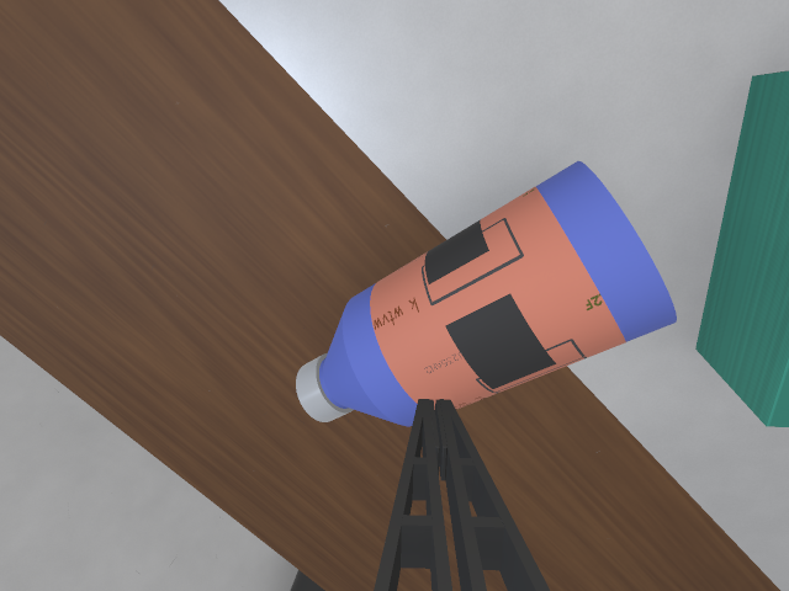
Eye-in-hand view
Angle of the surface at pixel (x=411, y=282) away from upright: 24 degrees
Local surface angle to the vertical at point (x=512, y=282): 59 degrees
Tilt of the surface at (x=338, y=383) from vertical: 51 degrees
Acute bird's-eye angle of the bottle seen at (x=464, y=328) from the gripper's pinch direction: 36 degrees
